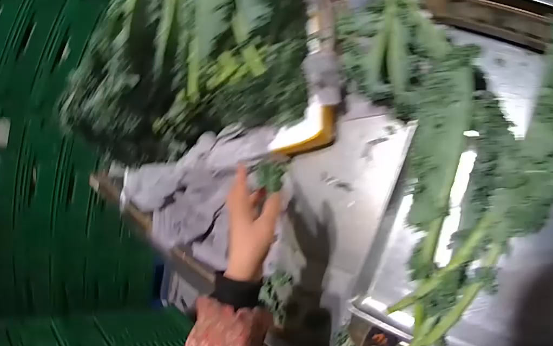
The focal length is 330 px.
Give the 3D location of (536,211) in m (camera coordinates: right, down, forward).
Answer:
(0.225, 0.039, 0.227)

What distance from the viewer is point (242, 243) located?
0.383 metres

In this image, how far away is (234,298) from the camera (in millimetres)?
352

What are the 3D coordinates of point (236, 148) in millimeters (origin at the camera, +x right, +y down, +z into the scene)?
(-70, -41, 585)

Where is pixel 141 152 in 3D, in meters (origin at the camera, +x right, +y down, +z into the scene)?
(-0.305, -0.041, 0.701)

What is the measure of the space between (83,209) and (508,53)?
166.4cm

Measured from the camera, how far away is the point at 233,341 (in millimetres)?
323

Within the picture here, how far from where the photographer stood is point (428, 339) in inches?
11.42

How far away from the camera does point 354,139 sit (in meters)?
0.513

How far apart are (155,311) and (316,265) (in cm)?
177.3

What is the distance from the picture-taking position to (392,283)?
0.350 m

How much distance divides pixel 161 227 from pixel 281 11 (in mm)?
568

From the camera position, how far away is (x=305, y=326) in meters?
0.530

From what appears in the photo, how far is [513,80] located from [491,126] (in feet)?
0.623

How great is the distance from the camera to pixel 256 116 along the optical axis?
53.0 centimetres

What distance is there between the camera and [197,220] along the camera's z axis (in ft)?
2.196
